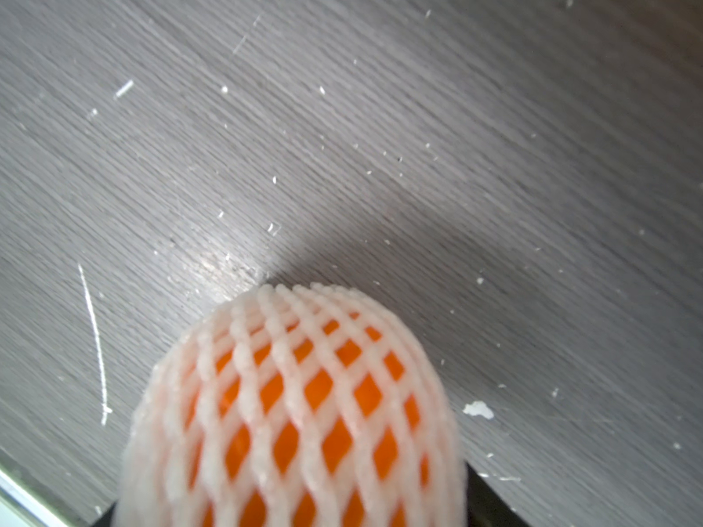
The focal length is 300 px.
Between pixel <541, 438> and pixel <153, 488>, the one that comes first in depth is pixel <153, 488>.
A string stretched from pixel <13, 141> to pixel <541, 438> would measure 0.244 meters.
Pixel <114, 103> appears at a camera distance of 0.105 meters.
From where the picture was taken, pixel <200, 92> is about 0.103 meters away.
From the viewpoint of this photo, pixel <632, 77> is 0.100 meters away.
Pixel <505, 230> sits 0.109 meters from the camera.
By my estimate, pixel <13, 141> is 0.109 meters from the camera.
